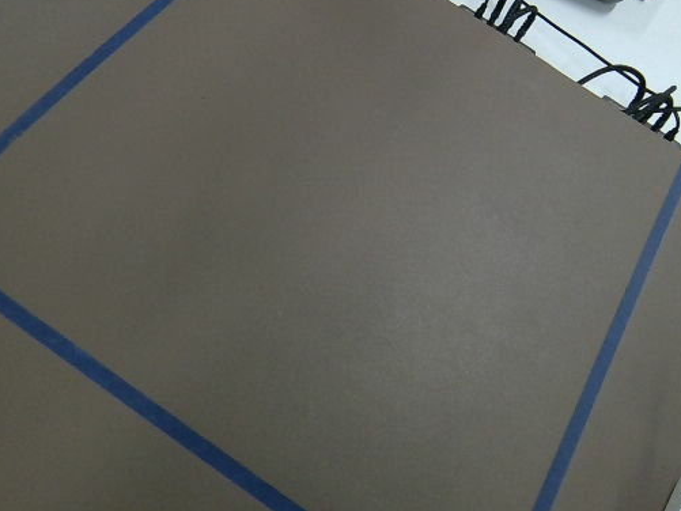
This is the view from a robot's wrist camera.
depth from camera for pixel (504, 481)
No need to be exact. Roughly 0.38 meters from the viewpoint.
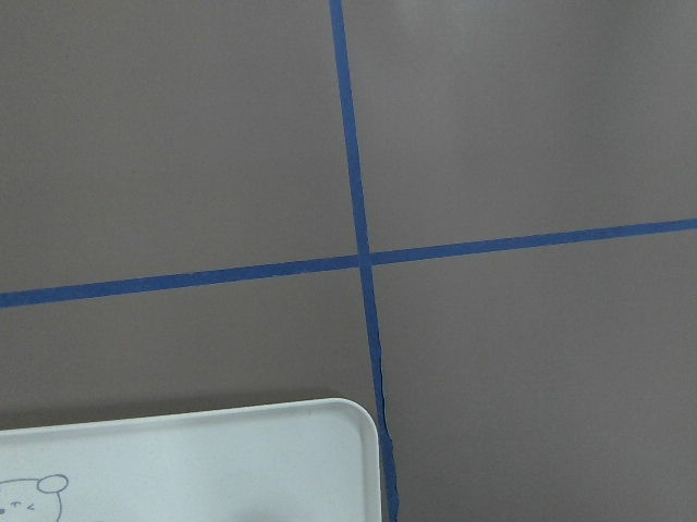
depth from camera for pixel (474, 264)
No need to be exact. Roughly 0.43 meters from the viewpoint.
